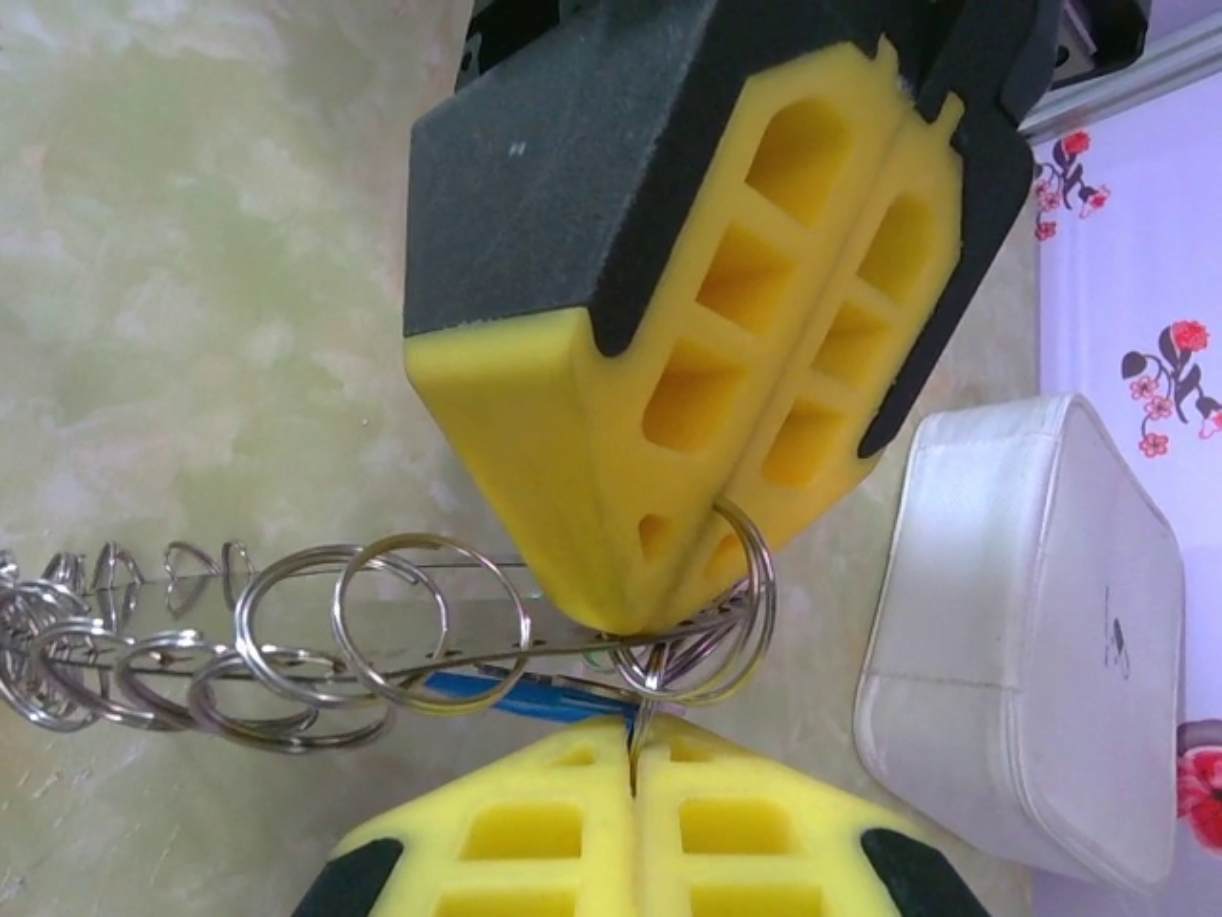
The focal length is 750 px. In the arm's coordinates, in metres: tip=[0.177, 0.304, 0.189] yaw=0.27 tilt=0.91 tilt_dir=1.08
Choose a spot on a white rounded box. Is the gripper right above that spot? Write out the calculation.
White rounded box: at (1020, 688)
Where the gripper would land: (247, 665)
Error right in the image: about 0.334 m
Error up in the image: about -0.031 m
Image right, in the arm's axes = (cos(yaw), sin(yaw)) = (cos(0.27), sin(0.27)) = (0.964, 0.267)
Image up, in the arm's axes = (-sin(yaw), cos(yaw)) = (-0.267, 0.964)
Move = error right * image right + error up * image up = 0.334 * (0.964, 0.267) + (-0.031) * (-0.267, 0.964) = (0.330, 0.059) m
Target = tip + move = (0.177, 0.304) + (0.330, 0.059) = (0.507, 0.363) m
Length of the move = sqrt(0.330^2 + 0.059^2) = 0.335 m
Lined up (within 0.02 m)? 0.335 >= 0.02, so no
